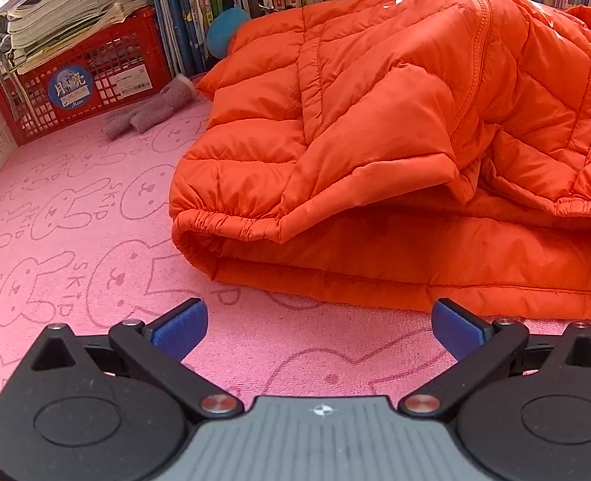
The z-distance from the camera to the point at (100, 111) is 48.7 cm.
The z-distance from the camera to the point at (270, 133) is 22.7 cm.
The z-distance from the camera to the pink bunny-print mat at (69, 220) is 29.4 cm.
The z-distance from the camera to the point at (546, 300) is 15.9 cm.
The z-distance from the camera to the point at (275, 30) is 29.0 cm.
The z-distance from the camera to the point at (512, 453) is 4.1 cm.
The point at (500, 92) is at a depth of 18.9 cm.
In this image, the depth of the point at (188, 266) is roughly 23.0 cm.
